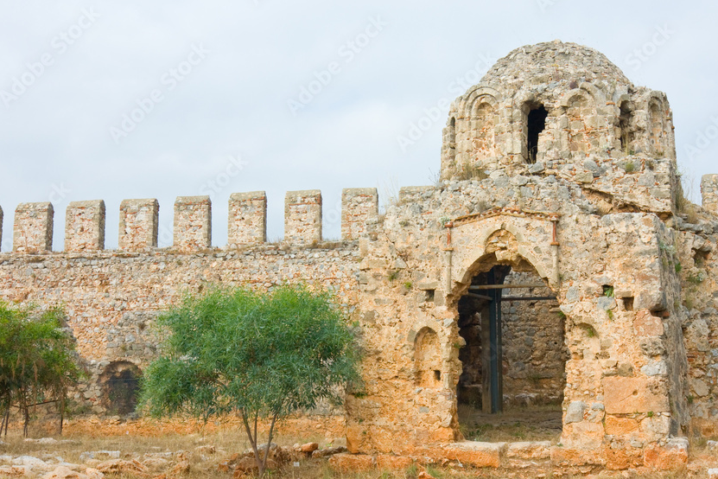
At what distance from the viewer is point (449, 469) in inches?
473

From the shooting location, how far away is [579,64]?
620 inches

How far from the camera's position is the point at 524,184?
12.7 metres

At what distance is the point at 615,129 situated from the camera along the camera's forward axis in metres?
14.5

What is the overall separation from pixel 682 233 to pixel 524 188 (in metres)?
2.79

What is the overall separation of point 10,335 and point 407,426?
807cm

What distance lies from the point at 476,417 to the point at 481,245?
4742 millimetres

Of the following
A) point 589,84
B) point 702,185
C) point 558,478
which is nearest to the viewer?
point 558,478

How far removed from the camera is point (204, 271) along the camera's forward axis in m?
21.0

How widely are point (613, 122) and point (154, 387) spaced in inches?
349

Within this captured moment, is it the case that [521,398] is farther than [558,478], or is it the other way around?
[521,398]

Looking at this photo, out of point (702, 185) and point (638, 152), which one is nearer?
point (638, 152)

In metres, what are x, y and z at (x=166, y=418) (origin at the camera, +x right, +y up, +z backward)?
(-4.44, -4.13, -19.40)

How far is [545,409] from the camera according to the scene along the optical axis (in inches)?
718

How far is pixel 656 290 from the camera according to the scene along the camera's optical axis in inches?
447

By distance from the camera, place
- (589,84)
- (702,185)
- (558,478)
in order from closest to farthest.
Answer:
1. (558,478)
2. (589,84)
3. (702,185)

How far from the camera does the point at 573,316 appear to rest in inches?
467

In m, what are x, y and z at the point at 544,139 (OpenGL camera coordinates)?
(3.29, 1.77, -14.68)

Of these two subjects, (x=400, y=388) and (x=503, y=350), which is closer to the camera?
(x=400, y=388)

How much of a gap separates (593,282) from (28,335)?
10650 millimetres

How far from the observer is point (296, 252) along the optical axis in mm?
20548

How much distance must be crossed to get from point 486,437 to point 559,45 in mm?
7689

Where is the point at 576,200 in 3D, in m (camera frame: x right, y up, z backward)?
(3.29, 0.59, -12.50)
